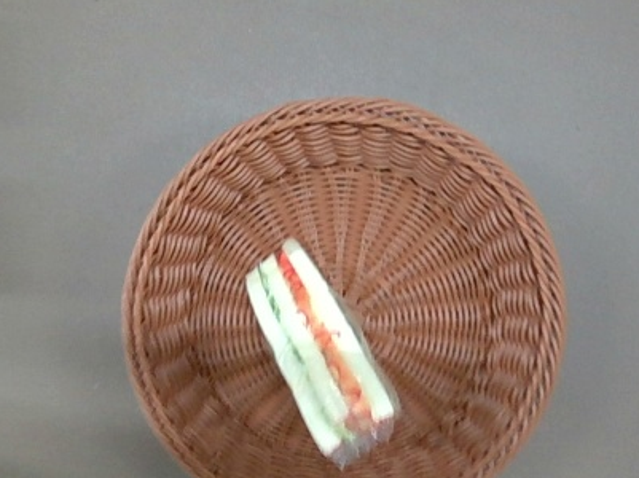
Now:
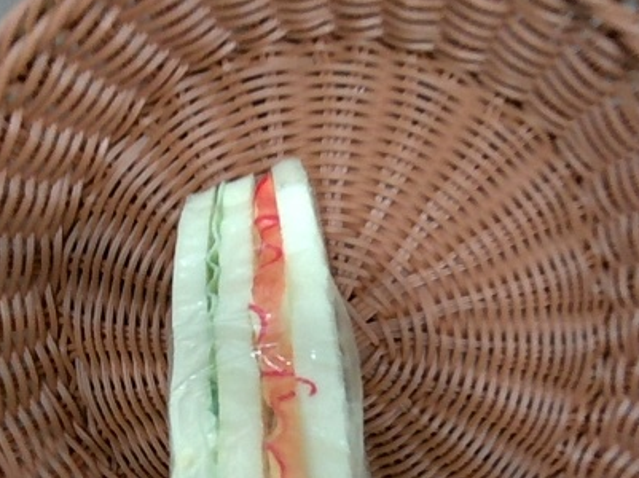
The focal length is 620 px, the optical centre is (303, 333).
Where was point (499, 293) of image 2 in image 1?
[417, 265]
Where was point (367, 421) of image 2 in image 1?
[378, 357]
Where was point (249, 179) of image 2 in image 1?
[272, 256]
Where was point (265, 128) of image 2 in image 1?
[270, 229]
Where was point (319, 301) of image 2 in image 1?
[328, 299]
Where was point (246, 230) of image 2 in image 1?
[281, 280]
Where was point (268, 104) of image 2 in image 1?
[267, 217]
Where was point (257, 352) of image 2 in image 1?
[308, 329]
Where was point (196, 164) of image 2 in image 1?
[243, 259]
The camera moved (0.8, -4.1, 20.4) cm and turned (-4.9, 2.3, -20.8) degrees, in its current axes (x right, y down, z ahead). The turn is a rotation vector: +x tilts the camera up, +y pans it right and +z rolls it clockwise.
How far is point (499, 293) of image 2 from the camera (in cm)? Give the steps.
In image 1: (417, 265)
Lens distortion: small
Without the rotation = (417, 265) rotated by (4.9, -2.3, 20.8) degrees = (419, 253)
Disparity in x = 419 - 499 = -80 px
Pixels from centre = 419 - 303 = 116 px
Depth = (focal length × move right - pixels from centre × move ahead) / disparity = (620 × 0.8 - 116 × 20.4) / (-80) = (496 - 2366.4) / (-80) = -1870.4 / (-80) = 23.4 cm
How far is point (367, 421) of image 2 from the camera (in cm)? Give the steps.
In image 1: (378, 357)
Lens distortion: small
Without the rotation = (378, 357) rotated by (4.9, -2.3, 20.8) degrees = (349, 326)
Disparity in y = 326 - 421 = -95 px
Pixels from centre = 326 - 333 = -7 px
Depth = (focal length × move down - pixels from centre × move ahead) / disparity = (620 × (-4.1) - (-7) × 20.4) / (-95) = (-2542 - (-142.8)) / (-95) = -2399.2 / (-95) = 25.3 cm
